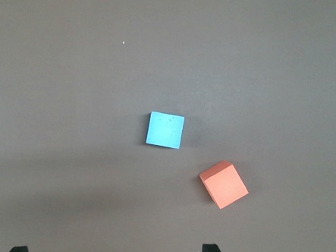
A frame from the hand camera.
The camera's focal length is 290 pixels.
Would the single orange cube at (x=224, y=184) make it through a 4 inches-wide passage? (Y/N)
Y.
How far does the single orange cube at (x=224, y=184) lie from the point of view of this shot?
Roughly 21.2 inches.
